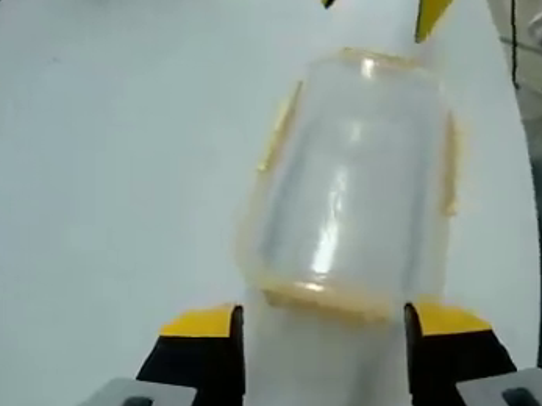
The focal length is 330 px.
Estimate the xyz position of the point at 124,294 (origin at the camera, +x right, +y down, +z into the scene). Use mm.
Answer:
(-112, 71, 227)

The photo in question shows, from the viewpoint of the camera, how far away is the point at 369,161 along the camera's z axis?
0.853 feet

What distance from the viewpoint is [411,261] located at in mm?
222

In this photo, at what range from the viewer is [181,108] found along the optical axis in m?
0.30

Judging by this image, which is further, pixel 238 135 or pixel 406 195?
pixel 238 135

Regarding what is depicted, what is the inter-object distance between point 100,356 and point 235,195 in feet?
0.55

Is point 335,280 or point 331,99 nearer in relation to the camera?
point 335,280

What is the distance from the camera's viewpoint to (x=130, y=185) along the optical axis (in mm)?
267

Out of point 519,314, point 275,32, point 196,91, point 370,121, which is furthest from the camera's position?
point 275,32

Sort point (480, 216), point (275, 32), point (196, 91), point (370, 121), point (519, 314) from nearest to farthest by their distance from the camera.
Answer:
point (519, 314) < point (480, 216) < point (370, 121) < point (196, 91) < point (275, 32)

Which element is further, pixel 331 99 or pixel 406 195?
pixel 331 99

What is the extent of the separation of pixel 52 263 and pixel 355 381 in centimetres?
25.3

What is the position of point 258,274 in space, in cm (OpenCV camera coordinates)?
(-1.0, 5.0, 22.9)

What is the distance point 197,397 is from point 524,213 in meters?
0.28

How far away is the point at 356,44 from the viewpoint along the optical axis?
0.33 meters

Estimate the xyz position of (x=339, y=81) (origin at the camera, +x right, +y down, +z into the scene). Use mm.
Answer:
(66, -118, 302)

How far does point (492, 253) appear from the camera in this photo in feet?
0.70

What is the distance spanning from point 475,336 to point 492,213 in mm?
201

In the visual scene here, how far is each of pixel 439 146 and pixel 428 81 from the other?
0.08m

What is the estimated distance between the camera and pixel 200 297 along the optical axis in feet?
0.73

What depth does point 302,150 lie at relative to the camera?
27.0cm

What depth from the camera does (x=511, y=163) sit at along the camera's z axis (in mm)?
246

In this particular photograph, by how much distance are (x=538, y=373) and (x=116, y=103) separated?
14.61 inches
